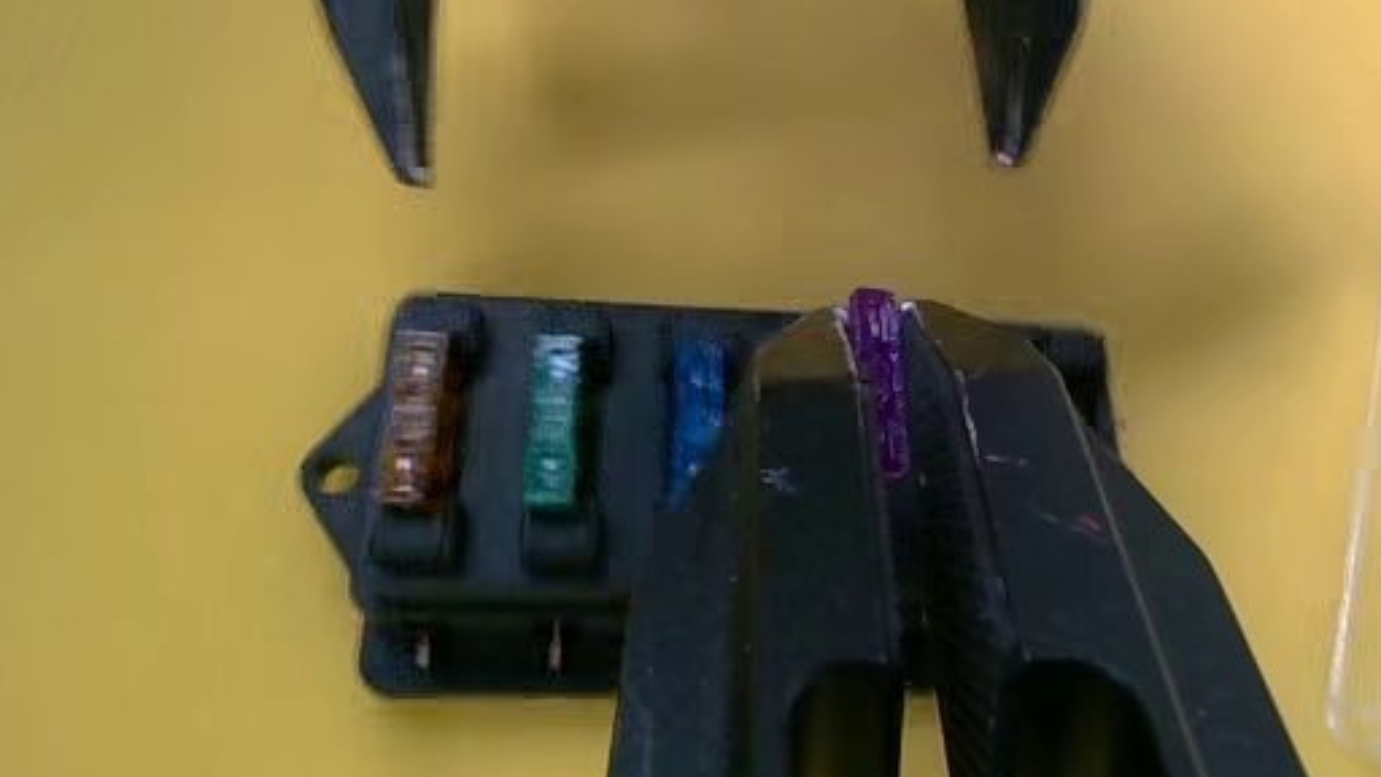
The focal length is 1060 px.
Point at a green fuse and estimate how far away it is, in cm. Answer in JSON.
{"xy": [556, 360], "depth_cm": 12.6}
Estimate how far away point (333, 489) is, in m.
0.136
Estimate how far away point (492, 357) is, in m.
0.131
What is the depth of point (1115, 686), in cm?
5.8
